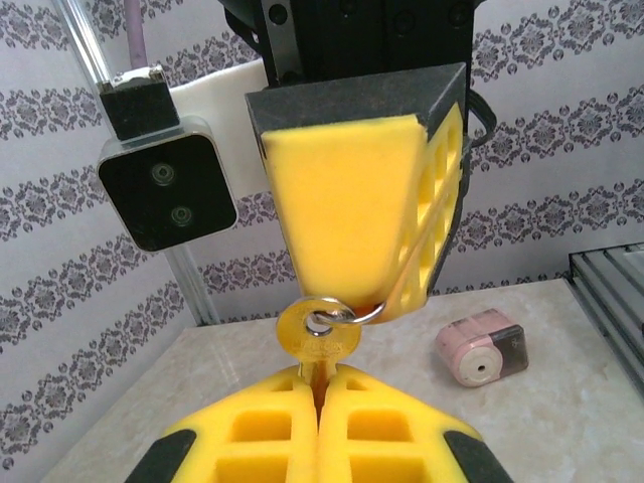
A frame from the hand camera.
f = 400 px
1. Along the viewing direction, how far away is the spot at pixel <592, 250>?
approx. 24.9 inches
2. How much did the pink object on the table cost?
Can't tell from the photo.
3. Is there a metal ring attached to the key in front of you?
Yes, a metal ring passes through the hole in the key.
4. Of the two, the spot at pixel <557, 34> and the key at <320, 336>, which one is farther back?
the spot at pixel <557, 34>
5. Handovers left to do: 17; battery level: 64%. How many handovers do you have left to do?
17 handovers
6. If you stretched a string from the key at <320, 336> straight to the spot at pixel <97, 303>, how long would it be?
approx. 27.9 inches
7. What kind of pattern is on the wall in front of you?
The wall has bands of dark, ornate floral motifs on a pale background.
